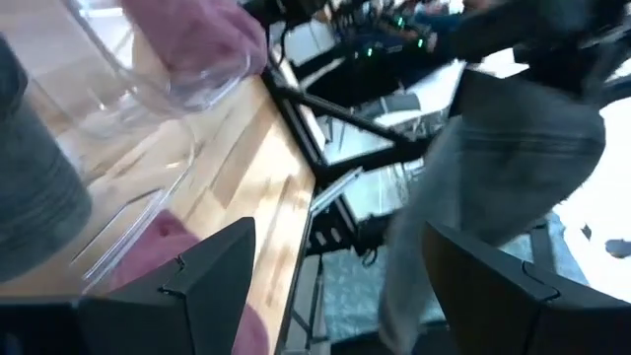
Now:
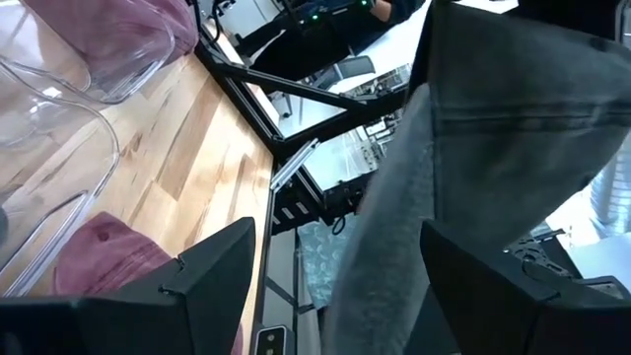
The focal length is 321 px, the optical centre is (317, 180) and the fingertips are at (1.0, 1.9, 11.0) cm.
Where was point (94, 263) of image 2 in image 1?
[156, 255]
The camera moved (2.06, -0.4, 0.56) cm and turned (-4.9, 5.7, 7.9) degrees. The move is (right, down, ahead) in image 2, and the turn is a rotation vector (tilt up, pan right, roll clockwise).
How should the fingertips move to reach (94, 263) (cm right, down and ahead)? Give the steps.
In image 1: (156, 255)
Lens distortion: small, but there's too little parallax to triangulate reliably
Depth by eye ≈ 21.8 cm
Right of the camera ≈ -15.4 cm
Down from the camera ≈ 5.7 cm
From the fingertips = (right, down, depth) - fingertips = (-15.4, 5.7, 21.8) - (1.0, 1.9, 11.0) = (-16.4, 3.8, 10.8) cm
Between the fingers? no
